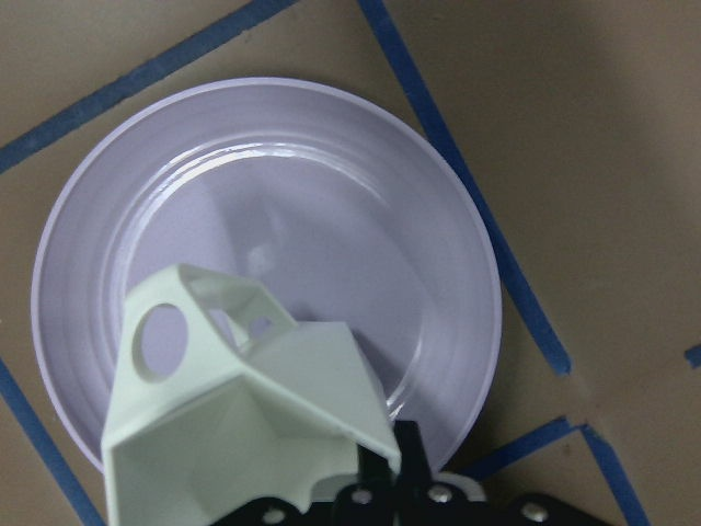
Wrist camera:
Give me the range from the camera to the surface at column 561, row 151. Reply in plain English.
Estimated at 0.232 metres.

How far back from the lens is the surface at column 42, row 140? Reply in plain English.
Somewhere near 0.230 metres.

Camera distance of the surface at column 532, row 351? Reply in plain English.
About 0.242 metres from the camera.

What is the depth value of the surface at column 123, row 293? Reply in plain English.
About 0.233 metres.

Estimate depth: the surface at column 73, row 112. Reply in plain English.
The camera is 0.229 metres from the surface at column 73, row 112.

